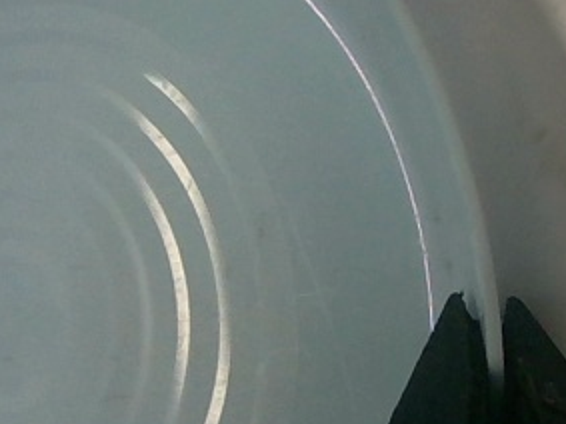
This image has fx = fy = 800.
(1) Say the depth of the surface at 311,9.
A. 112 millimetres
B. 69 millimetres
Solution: A
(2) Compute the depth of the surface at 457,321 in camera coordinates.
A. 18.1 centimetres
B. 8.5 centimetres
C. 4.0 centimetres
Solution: B
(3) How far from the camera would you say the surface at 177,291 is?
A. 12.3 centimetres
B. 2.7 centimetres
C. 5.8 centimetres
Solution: A
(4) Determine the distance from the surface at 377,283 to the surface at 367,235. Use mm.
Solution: 6 millimetres.
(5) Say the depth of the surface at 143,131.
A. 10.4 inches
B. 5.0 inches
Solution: B
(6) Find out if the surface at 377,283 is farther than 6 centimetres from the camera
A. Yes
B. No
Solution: A
